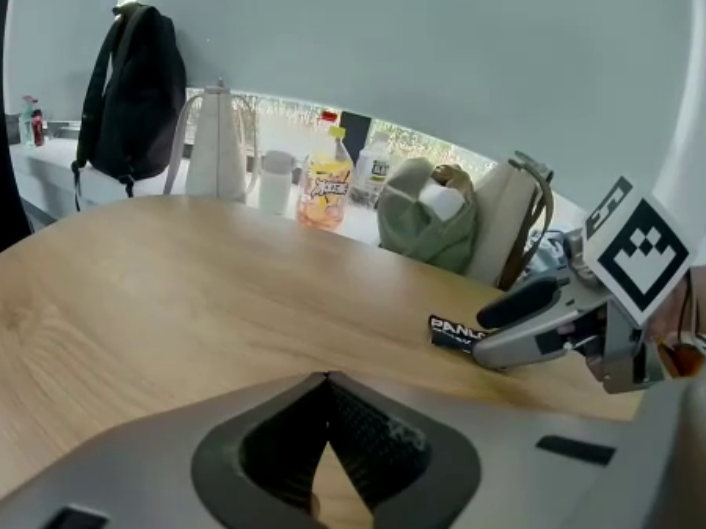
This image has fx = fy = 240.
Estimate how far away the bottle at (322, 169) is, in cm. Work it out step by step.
Physical size ≈ 8.9 cm
Opposite edges: (303, 166), (351, 176)
Size in the image = √((351 - 303)² + (176 - 166)²) = 49 px
Distance from the camera = focal length · physical size / size in the image = 240 · 8.9 / 49 = 43.6 cm
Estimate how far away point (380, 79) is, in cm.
43.7
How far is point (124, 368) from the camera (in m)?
0.126
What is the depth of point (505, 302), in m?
0.216
